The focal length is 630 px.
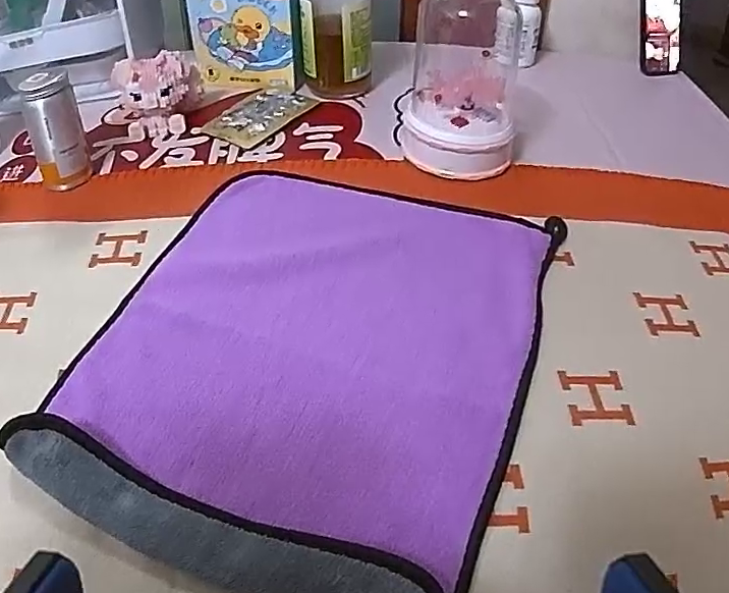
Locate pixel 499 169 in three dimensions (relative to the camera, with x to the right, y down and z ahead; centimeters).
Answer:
(12.4, -11.9, 56.3)

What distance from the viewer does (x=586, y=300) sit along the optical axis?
0.459 m

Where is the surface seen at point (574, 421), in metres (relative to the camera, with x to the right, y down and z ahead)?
(0.137, 0.078, 0.384)

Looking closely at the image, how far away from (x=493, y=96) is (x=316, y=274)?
0.230 metres

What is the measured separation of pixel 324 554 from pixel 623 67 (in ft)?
2.497

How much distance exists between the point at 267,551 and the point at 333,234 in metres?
0.262

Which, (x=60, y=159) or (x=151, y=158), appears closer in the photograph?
(x=60, y=159)

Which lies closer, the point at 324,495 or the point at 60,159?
the point at 324,495

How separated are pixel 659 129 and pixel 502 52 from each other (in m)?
0.277

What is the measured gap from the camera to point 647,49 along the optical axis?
0.742 m

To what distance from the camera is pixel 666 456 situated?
36.5 centimetres

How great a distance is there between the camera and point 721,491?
0.346 meters

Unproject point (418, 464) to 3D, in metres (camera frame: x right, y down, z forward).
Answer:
(0.033, 0.098, 0.358)

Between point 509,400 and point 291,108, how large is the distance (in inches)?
15.87

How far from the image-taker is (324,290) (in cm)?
45.2

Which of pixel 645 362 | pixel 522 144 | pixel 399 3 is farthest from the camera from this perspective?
pixel 399 3

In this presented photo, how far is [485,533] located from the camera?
1.084ft

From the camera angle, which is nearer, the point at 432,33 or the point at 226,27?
the point at 432,33

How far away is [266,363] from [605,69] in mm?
636

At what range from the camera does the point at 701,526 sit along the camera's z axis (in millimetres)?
330

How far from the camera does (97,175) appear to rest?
568 millimetres

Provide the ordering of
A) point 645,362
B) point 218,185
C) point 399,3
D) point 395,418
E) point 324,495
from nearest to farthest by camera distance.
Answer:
1. point 324,495
2. point 395,418
3. point 645,362
4. point 218,185
5. point 399,3

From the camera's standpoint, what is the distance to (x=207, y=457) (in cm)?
35.7
